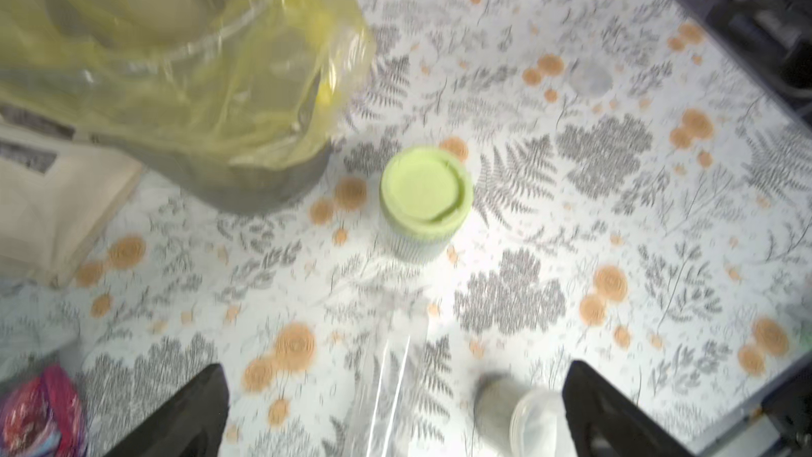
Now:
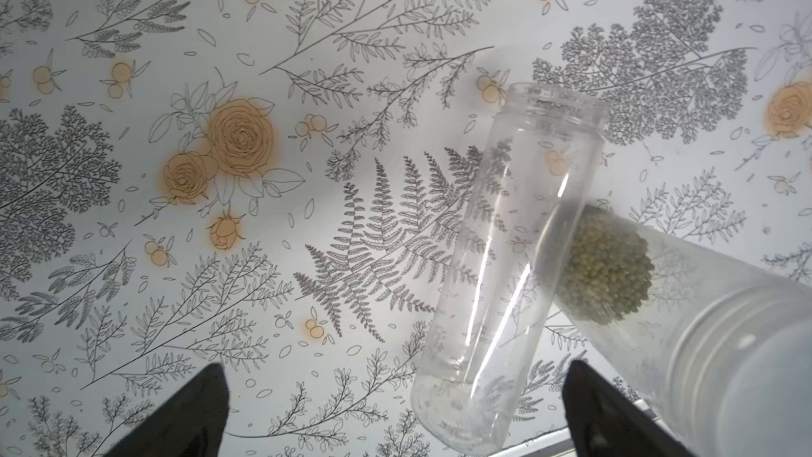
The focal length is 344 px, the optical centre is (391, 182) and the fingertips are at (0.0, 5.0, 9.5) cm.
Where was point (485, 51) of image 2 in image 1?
[428, 288]
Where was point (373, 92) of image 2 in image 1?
[370, 314]
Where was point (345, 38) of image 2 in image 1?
[355, 285]
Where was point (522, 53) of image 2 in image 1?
[447, 288]
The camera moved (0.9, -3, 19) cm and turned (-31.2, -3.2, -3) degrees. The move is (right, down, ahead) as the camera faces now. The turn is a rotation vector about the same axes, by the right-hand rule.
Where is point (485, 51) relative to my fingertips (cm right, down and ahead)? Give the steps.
In image 1: (428, 288)
Lens distortion: small, but non-square pixels can throw off triangulation
Estimated depth ≈ 20.3 cm
Right of the camera ≈ 5.6 cm
Down from the camera ≈ -7.3 cm
Offset = (right, down, depth) − fingertips = (5.6, -7.3, 20.3) − (0.0, 5.0, 9.5) = (5.6, -12.3, 10.8) cm
Between the fingers? no
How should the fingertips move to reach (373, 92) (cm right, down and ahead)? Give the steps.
In image 1: (370, 314)
Lens distortion: small, but non-square pixels can throw off triangulation
Estimated depth ≈ 20.6 cm
Right of the camera ≈ -1.1 cm
Down from the camera ≈ -5.0 cm
Offset = (right, down, depth) − fingertips = (-1.1, -5.0, 20.6) − (0.0, 5.0, 9.5) = (-1.1, -10.0, 11.1) cm
Between the fingers? no
